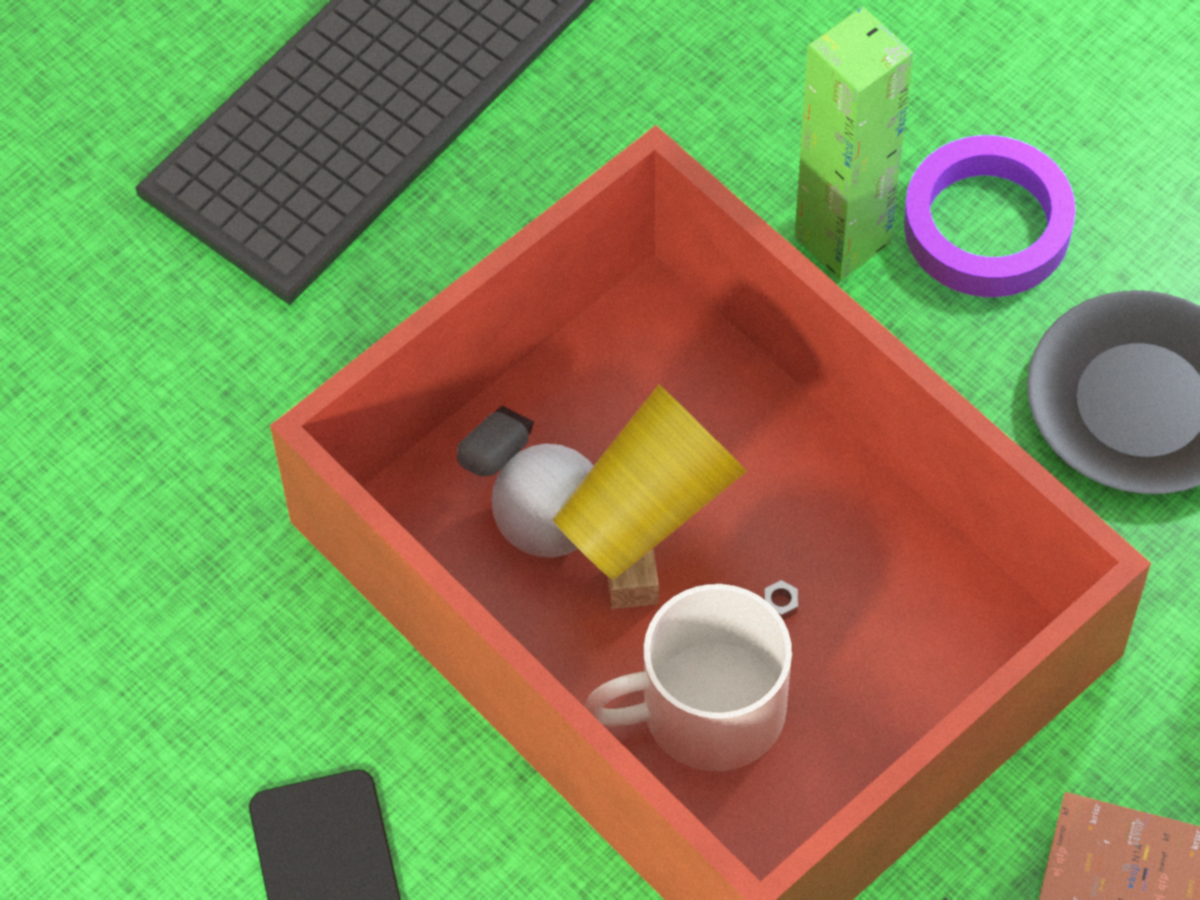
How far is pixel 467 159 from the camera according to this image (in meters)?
2.072

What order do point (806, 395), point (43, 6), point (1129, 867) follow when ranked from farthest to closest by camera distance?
1. point (43, 6)
2. point (806, 395)
3. point (1129, 867)

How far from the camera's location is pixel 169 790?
1.866 m

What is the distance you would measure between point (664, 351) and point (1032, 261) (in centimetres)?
23.3

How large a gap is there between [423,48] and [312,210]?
0.140 metres

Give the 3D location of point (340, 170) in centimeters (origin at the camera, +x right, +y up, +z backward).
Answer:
(-16.4, 17.6, -204.9)

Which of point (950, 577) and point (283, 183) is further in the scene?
point (283, 183)

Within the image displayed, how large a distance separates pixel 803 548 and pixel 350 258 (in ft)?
1.137

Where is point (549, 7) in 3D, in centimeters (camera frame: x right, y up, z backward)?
(-3.3, 28.7, -210.7)

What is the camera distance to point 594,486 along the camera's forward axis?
6.048 ft

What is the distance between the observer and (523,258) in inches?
74.88

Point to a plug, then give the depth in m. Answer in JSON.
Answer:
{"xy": [494, 442], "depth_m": 1.895}

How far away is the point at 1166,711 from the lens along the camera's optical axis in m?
1.881

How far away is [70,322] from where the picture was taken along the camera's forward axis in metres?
2.018

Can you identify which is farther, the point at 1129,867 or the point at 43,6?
the point at 43,6

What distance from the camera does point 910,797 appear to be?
1.762 meters

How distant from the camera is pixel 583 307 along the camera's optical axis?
6.592ft

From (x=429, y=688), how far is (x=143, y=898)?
0.670ft
